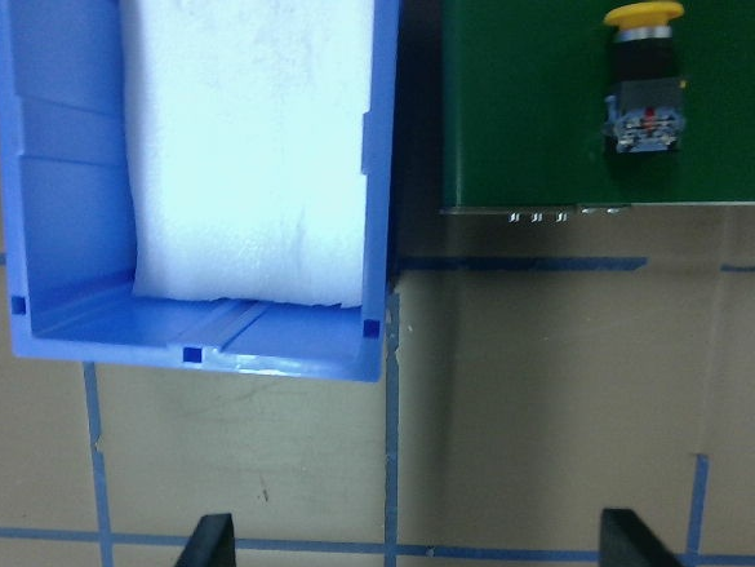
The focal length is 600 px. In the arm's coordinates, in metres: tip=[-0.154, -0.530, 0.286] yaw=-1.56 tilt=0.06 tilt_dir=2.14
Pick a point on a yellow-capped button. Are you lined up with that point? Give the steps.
Yellow-capped button: at (622, 20)
Where the gripper would land: (405, 330)
Error right in the image ≈ 0.122 m
Error up in the image ≈ 0.189 m
Image right, in the arm's axes = (cos(yaw), sin(yaw)) = (cos(-1.56), sin(-1.56)) = (0.011, -1.000)
Image up, in the arm's axes = (-sin(yaw), cos(yaw)) = (1.000, 0.011)
Move = error right * image right + error up * image up = 0.122 * (0.011, -1.000) + 0.189 * (1.000, 0.011) = (0.190, -0.120) m
New position = tip + move = (-0.154, -0.530) + (0.190, -0.120) = (0.036, -0.650) m
Length of the move = sqrt(0.190^2 + (-0.120)^2) = 0.225 m
Lined up (within 0.02 m)? 0.225 >= 0.02, so no
